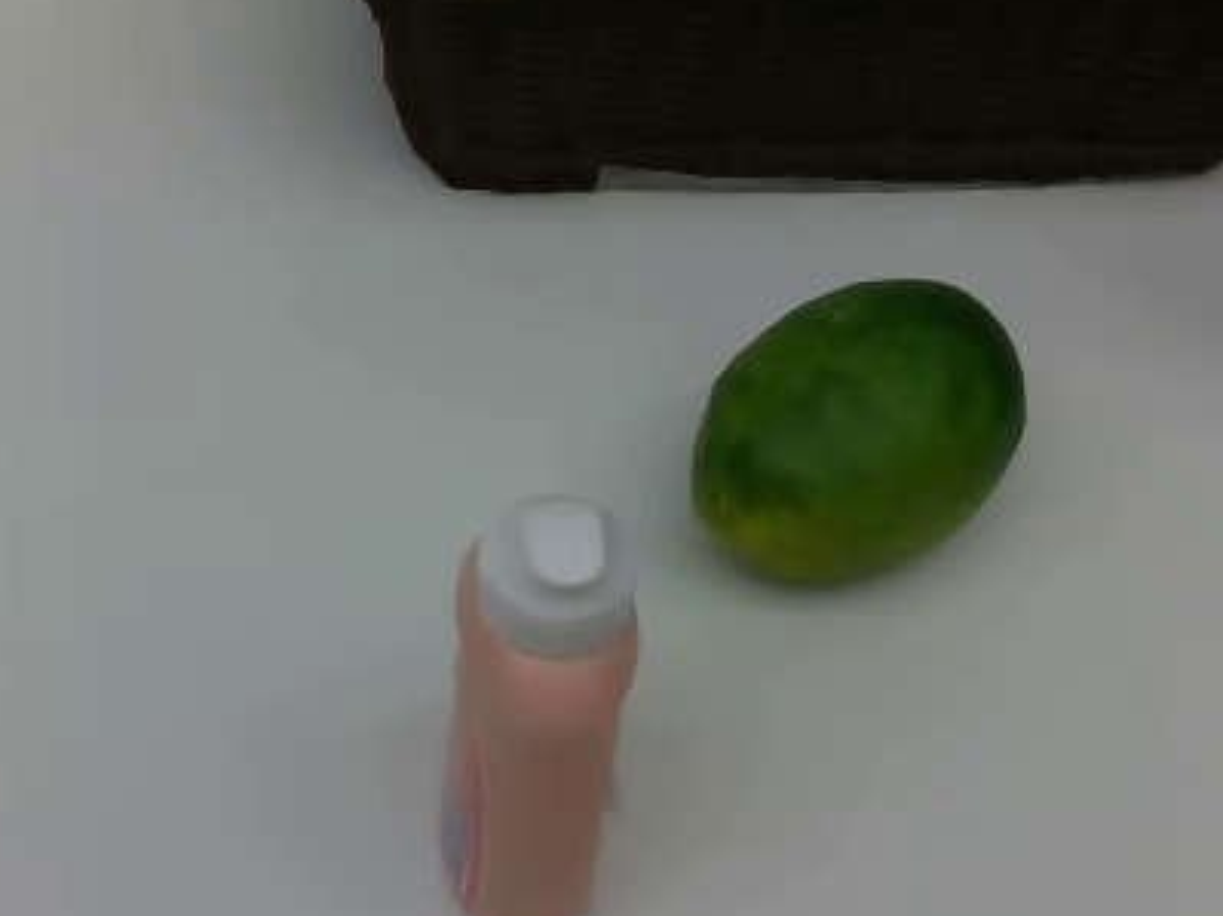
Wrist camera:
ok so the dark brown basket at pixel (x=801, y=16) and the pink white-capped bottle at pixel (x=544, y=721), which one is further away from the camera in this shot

the dark brown basket

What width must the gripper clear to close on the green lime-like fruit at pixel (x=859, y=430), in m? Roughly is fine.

approximately 0.08 m

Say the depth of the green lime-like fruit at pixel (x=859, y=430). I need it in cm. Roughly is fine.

approximately 41 cm

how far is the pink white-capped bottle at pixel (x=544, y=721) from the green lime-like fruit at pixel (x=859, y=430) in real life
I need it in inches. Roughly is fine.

approximately 5 in

